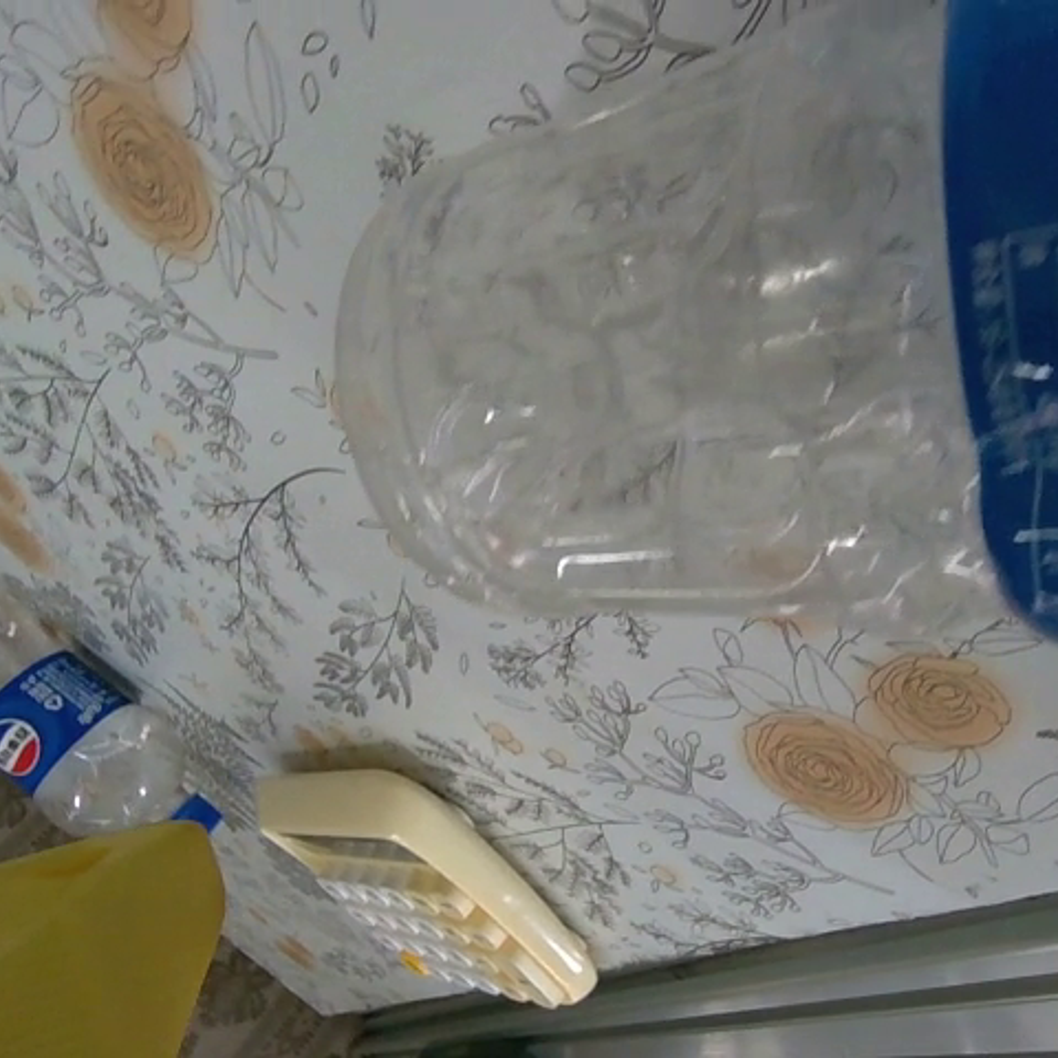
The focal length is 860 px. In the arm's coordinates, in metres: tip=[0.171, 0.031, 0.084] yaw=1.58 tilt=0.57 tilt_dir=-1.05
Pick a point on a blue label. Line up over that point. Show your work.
Blue label: at (60, 699)
Going straight down, the gripper lands at: (863, 474)
Gap right in the image ≈ -0.332 m
Gap up in the image ≈ -0.222 m
Image right, in the arm's axes = (cos(yaw), sin(yaw)) = (cos(1.58), sin(1.58)) = (-0.009, 1.000)
Image up, in the arm's axes = (-sin(yaw), cos(yaw)) = (-1.000, -0.009)
Move = gap right × image right + gap up × image up = -0.332 × (-0.009, 1.000) + (-0.222) × (-1.000, -0.009) = (0.225, -0.330) m
Goal = tip + move = (0.171, 0.031) + (0.225, -0.330) = (0.396, -0.299) m
Length of the move = √(0.225² + (-0.330)²) = 0.399 m
Lined up to begin with (within 0.02 m)? 0.399 ≥ 0.02, so no
